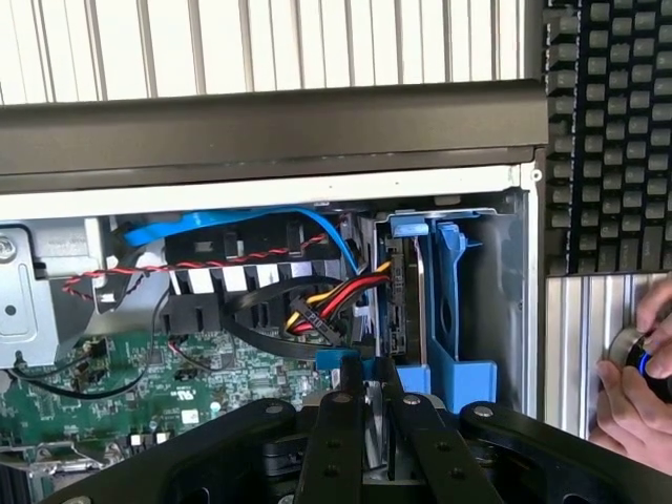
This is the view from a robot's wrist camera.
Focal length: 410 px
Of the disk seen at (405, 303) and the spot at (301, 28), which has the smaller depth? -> The disk seen at (405, 303).
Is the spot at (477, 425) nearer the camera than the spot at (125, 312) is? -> Yes.
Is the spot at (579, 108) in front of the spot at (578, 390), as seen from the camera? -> Yes.
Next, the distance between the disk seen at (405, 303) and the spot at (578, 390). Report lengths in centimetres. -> About 28.6 cm.
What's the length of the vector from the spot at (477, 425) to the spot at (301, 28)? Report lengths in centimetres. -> About 33.0 cm.
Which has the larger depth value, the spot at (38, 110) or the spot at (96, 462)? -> The spot at (96, 462).
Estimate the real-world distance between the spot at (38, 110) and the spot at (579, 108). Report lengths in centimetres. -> About 34.8 cm.
